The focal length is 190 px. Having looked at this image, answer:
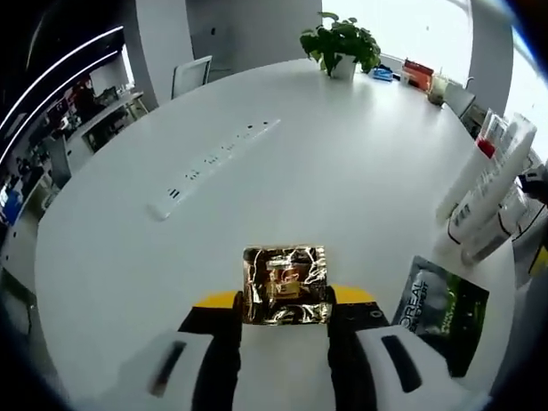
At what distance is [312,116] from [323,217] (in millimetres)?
275

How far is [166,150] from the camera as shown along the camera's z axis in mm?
342

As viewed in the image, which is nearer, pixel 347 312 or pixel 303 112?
pixel 347 312

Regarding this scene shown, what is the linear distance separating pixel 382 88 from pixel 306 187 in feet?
2.421

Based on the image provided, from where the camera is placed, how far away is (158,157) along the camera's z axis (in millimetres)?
331

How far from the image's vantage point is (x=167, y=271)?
178 millimetres

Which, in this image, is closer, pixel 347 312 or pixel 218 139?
pixel 347 312

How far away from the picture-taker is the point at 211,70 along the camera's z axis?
2414mm

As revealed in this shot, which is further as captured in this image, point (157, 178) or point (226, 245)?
point (157, 178)

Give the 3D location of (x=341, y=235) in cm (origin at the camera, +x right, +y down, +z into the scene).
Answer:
(7.3, 3.3, 19.4)

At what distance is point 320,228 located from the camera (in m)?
0.202

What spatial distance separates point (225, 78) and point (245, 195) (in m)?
0.846

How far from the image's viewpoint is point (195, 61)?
702 mm

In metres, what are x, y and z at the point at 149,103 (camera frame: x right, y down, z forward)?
(-1.689, -1.364, 1.852)

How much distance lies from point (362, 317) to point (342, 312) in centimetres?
1.0

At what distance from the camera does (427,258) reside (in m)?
0.159

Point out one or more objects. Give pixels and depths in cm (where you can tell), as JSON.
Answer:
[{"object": "potted plant", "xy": [341, 45]}, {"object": "long white power strip", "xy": [212, 165], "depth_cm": 28.8}, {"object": "small gold foil box", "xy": [284, 285], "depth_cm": 11.6}]

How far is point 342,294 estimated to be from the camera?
0.093m
